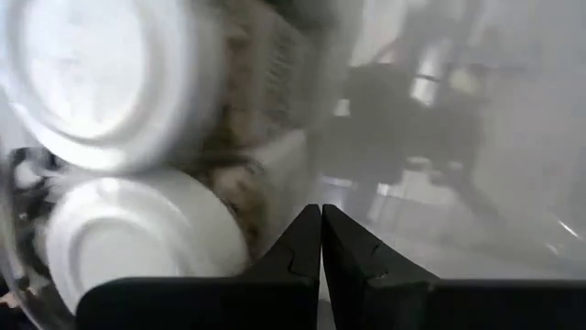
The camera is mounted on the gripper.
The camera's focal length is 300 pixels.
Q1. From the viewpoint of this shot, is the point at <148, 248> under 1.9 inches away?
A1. no

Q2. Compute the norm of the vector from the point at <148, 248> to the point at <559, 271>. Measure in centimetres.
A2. 19.4

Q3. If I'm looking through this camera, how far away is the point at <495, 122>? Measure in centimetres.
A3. 14.3

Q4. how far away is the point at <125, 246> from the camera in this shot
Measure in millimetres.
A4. 67

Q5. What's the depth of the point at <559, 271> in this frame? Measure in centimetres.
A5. 15.3

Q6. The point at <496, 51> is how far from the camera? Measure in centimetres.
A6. 13.6

